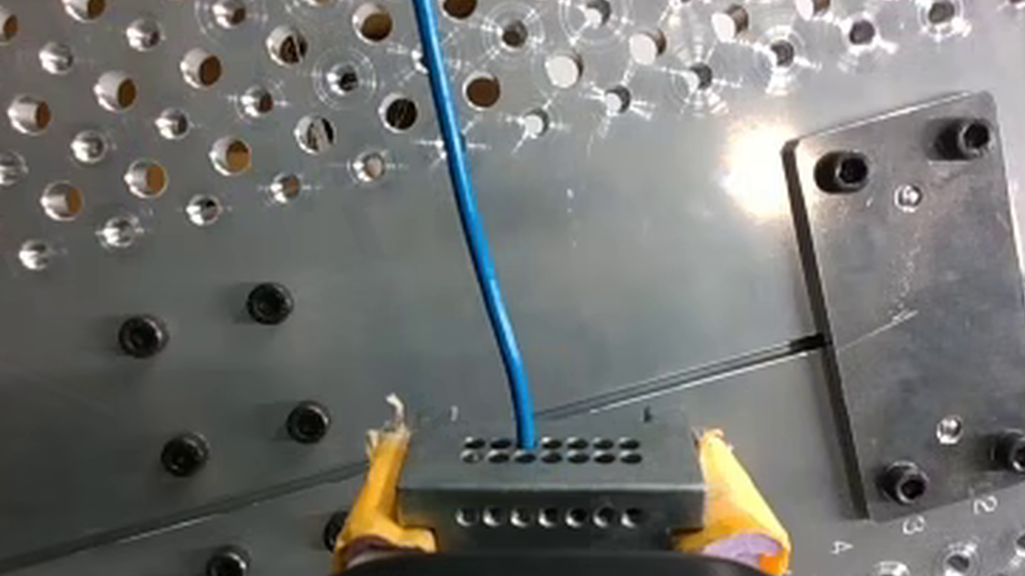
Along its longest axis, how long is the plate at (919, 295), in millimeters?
I'd guess 100 mm.
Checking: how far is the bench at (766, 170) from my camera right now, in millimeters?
That's 207 mm.
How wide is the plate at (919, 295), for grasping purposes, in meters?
0.051 m
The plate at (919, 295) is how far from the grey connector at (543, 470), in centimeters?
Looks like 13.7 cm.
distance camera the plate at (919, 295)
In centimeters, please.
Looks like 21.1 cm.
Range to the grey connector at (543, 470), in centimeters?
Maybe 11.5 cm.
